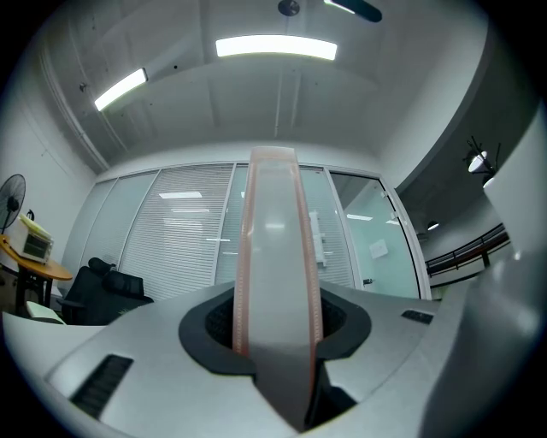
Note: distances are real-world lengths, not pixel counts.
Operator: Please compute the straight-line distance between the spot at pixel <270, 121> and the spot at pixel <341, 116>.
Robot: 1.28 meters
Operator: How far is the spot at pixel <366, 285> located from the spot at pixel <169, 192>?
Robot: 2.93 meters
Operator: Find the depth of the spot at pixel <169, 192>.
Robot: 1.21 meters
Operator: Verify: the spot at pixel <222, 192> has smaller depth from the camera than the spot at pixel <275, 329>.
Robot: no
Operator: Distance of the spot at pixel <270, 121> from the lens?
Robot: 1.95 meters
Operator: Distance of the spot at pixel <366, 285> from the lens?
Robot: 1.58 meters
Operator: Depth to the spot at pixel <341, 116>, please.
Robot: 1.81 meters
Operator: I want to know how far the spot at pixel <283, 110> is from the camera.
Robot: 1.80 meters
